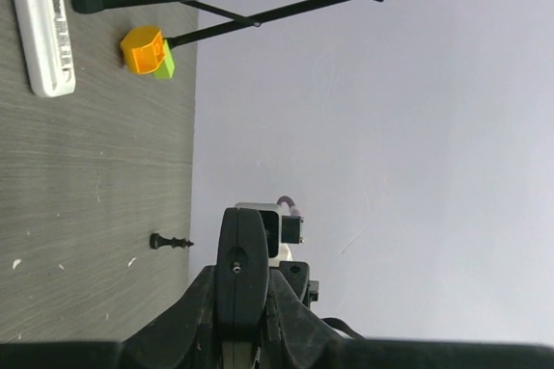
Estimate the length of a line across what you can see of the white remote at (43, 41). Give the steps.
Actual size ≈ 3.7 cm
Endpoints: (23, 45), (69, 37)
Size in pixels = sqrt((69 - 23)^2 + (45 - 37)^2) = 47 px
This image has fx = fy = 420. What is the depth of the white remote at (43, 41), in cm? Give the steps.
Distance = focal length * actual size / size in pixels = 420 * 3.7 / 47 = 33.1 cm
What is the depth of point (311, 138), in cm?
81.8
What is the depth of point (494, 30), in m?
0.76
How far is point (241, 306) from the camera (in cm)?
10.2
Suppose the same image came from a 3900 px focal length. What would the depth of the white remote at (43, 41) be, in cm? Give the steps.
Distance = focal length * actual size / size in pixels = 3900 * 3.7 / 47 = 307.0 cm
